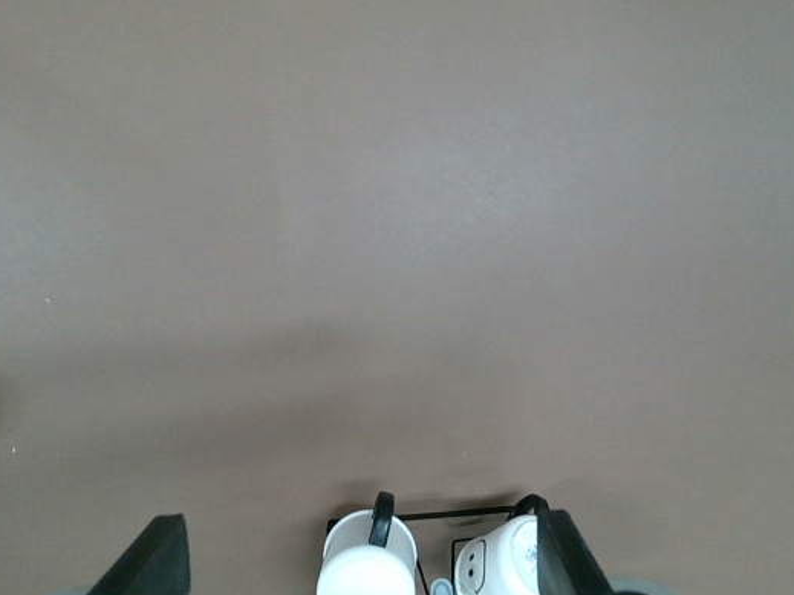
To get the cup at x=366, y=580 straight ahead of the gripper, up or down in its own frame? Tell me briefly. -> It's down.
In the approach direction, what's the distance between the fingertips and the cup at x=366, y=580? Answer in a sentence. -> The approach depth from the fingertips to the cup at x=366, y=580 is about 0.33 m.
